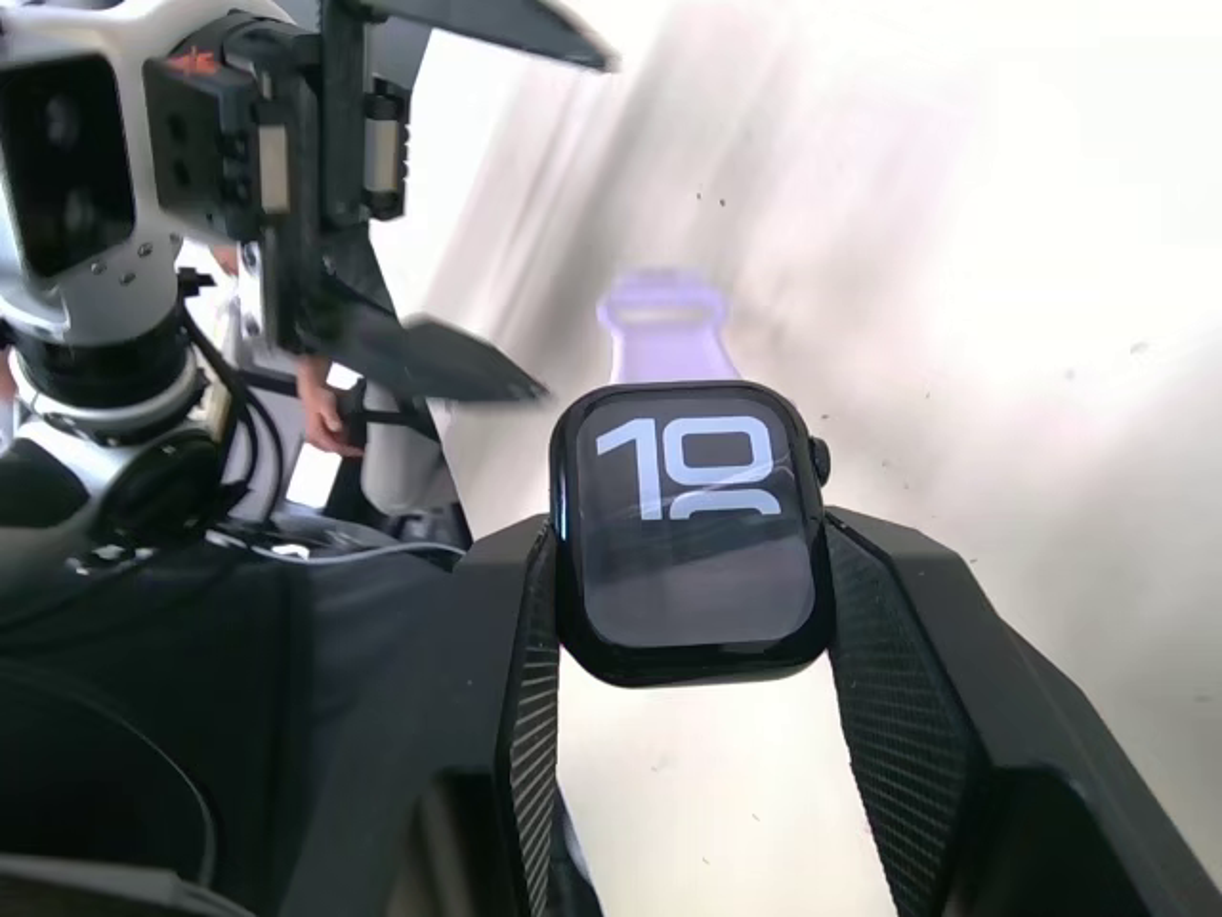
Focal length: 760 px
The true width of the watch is 33 millimetres.
